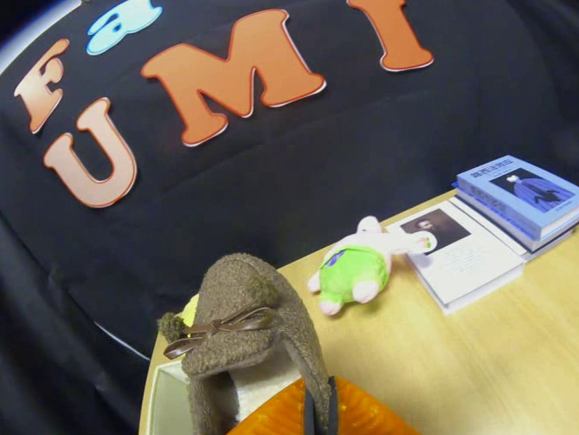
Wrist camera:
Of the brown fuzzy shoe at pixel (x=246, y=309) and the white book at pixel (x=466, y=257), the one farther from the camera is the white book.
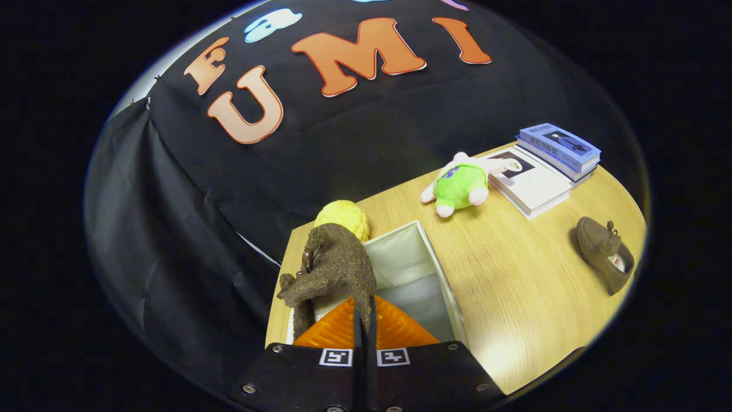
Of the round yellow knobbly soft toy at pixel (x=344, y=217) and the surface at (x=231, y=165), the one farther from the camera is the surface at (x=231, y=165).
